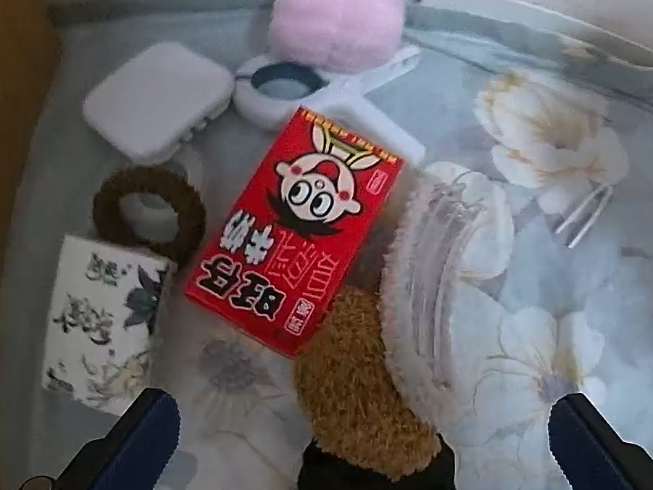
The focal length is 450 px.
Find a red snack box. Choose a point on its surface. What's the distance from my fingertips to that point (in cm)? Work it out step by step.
Where the fingertips would meet: pixel (368, 405), depth ≈ 13.1 cm
Red snack box: pixel (293, 228), depth ≈ 15.3 cm
Forward = object depth − fingertip depth = 15.3 − 13.1 = 2.2 cm
Right of the fingertips ≈ -2.6 cm
Down from the fingertips ≈ -5.6 cm
Straight-line distance = √(forward² + right² + down²) = √(2.2² + (-2.6)² + (-5.6)²) = 6.6 cm
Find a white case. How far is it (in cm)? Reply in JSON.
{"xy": [156, 103], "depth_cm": 15.8}
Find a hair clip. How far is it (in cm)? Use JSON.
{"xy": [586, 214], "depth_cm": 19.8}
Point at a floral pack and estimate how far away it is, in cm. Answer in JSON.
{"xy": [101, 330], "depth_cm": 13.7}
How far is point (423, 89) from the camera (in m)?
0.192
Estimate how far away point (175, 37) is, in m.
0.173
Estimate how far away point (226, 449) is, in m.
0.154
